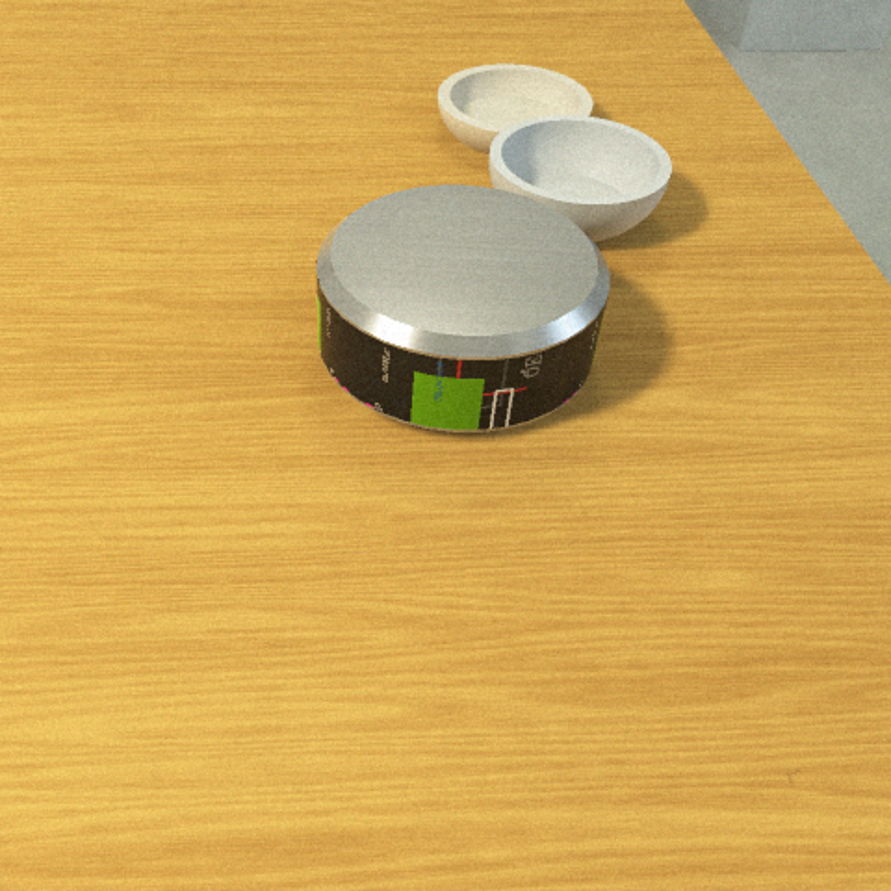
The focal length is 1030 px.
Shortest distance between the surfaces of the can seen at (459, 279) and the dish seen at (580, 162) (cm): 1.9
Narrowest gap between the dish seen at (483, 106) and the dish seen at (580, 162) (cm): 0.5
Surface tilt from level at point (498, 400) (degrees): 90
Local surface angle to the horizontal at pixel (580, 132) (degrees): 83
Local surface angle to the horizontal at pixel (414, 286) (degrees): 0
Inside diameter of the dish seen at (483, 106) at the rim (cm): 5.3
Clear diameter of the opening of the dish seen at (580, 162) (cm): 5.6
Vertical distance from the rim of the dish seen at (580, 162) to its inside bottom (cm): 1.9
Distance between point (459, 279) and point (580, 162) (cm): 13.2
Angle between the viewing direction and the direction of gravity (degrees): 46
